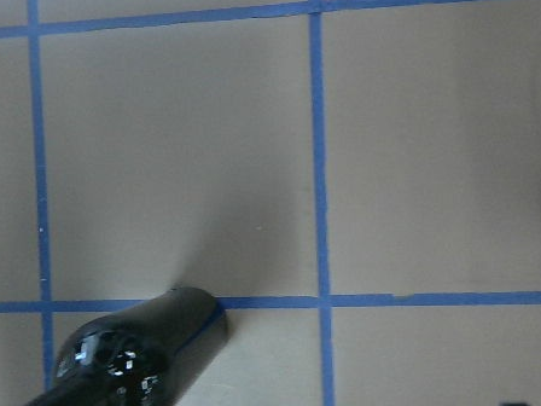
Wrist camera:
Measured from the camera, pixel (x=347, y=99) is 45 cm away.
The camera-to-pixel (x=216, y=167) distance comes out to 47 cm.
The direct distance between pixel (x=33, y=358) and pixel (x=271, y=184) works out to 26 cm.
